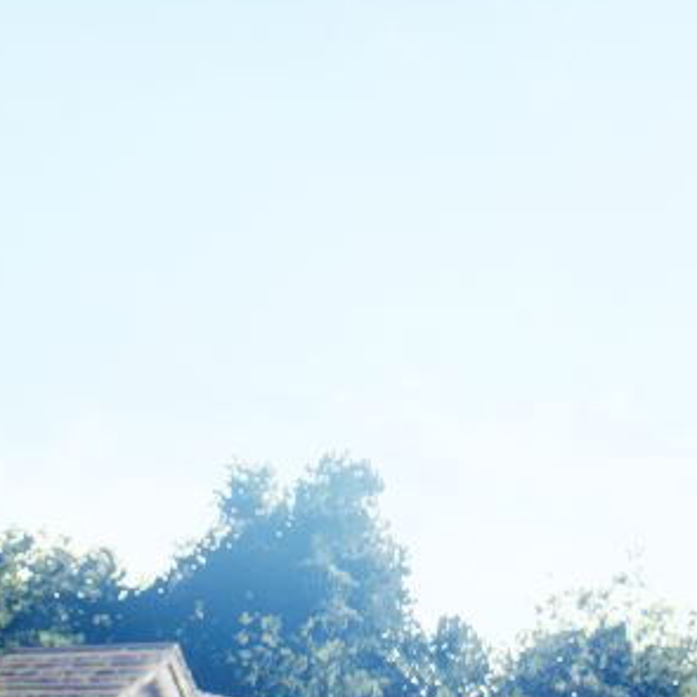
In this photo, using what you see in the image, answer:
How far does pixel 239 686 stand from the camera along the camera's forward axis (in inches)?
2755

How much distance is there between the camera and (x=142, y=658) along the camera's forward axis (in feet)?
66.7

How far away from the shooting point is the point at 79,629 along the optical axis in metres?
79.7

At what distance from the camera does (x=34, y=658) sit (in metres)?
22.3

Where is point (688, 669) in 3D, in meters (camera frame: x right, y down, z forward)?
(27.49, 25.86, 59.14)

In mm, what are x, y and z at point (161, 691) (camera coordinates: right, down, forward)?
(-4633, 8912, 20623)

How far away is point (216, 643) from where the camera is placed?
67122 millimetres

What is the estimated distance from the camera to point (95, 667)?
20.5m

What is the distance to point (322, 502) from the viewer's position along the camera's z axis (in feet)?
253

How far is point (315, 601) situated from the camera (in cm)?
6948

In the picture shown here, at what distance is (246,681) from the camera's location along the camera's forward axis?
64.0 metres

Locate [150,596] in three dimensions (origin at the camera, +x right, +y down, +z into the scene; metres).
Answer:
(-19.62, 25.67, 81.46)
